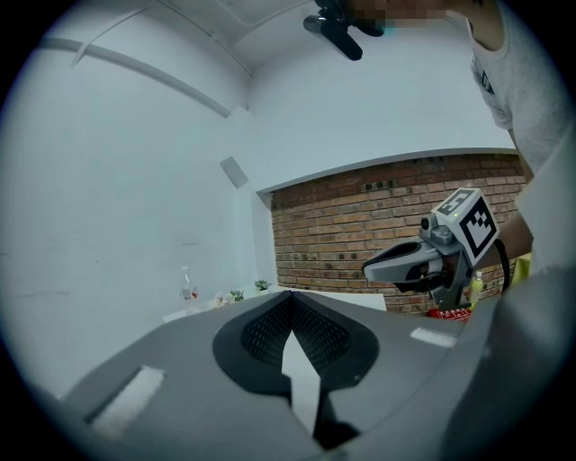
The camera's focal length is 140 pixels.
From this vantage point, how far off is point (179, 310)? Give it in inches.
That's 20.7 in.
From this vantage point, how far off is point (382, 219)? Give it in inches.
That's 27.2 in.
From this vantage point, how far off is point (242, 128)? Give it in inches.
That's 34.8 in.
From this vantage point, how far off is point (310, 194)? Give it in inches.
That's 36.0 in.
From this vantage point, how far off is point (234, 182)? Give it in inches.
That's 37.4 in.
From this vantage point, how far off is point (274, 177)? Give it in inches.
That's 34.4 in.
